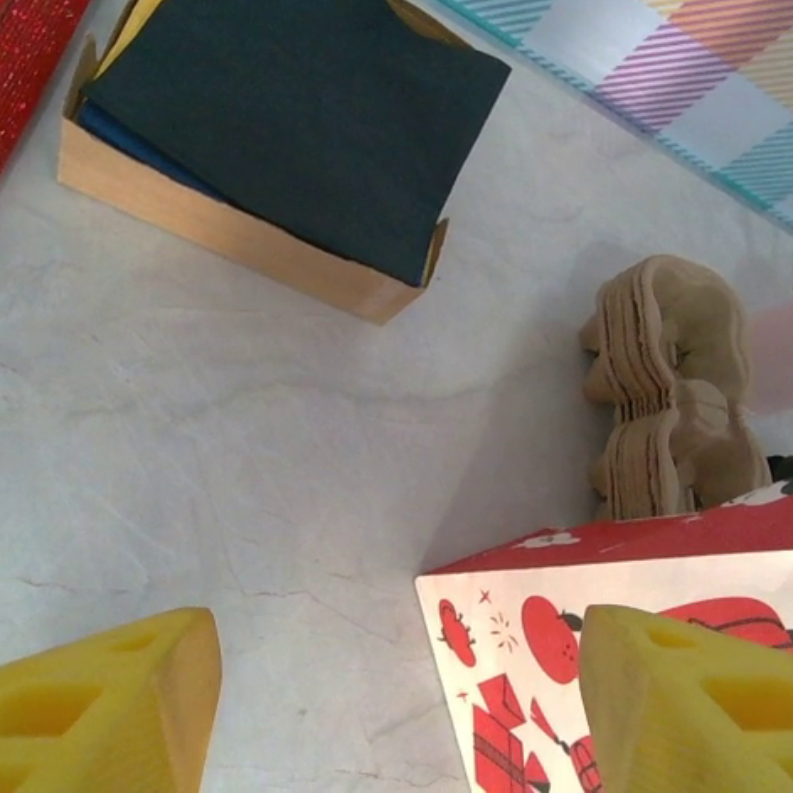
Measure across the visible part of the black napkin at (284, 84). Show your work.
Real span ≈ 20.1 cm
Opposite edges: (150, 19), (458, 170)
Span in pixels = sqrt((458 - 150)^2 + (170 - 19)^2) = 343 px
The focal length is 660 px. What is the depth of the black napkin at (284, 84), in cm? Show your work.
Depth = focal length * real span / span in pixels = 660 * 20.1 / 343 = 38.7 cm
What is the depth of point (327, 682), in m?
0.351
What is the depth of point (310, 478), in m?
0.378
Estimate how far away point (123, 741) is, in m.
0.063
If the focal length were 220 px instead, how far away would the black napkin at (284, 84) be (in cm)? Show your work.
Depth = focal length * real span / span in pixels = 220 * 20.1 / 343 = 12.9 cm
